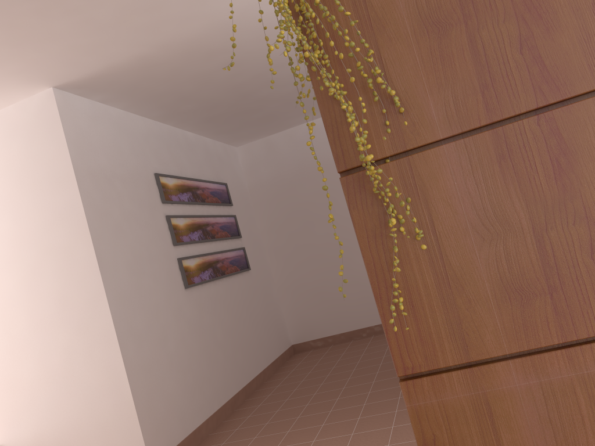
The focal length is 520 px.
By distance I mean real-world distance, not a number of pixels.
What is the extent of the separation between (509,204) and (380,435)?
7.43ft

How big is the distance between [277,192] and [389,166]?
5033 millimetres

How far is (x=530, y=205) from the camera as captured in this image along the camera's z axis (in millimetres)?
894

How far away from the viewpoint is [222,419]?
3.98 meters

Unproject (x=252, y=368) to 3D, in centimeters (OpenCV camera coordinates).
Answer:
(-42, 135, 477)

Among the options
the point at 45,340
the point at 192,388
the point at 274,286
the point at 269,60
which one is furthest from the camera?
the point at 274,286

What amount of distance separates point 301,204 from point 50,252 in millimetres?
3130

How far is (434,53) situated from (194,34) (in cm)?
243

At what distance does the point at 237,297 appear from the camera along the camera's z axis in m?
4.92

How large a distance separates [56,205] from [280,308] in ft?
10.6

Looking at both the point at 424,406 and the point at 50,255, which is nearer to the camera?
the point at 424,406

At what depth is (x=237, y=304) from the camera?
15.9ft

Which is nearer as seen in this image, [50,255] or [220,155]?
[50,255]

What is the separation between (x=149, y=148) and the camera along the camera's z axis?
4127 mm

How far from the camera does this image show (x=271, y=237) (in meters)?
6.00

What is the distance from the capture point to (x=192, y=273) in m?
4.20

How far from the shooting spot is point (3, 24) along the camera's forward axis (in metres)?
2.43

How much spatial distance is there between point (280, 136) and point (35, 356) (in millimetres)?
3568

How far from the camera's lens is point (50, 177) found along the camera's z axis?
322 cm

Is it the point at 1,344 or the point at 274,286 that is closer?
the point at 1,344

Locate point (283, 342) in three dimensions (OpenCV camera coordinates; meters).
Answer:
(-0.15, 1.33, 5.72)

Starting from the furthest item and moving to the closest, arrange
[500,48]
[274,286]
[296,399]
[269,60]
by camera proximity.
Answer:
[274,286], [296,399], [269,60], [500,48]

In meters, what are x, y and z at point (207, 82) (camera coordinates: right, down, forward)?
(-0.67, -1.05, 3.84)
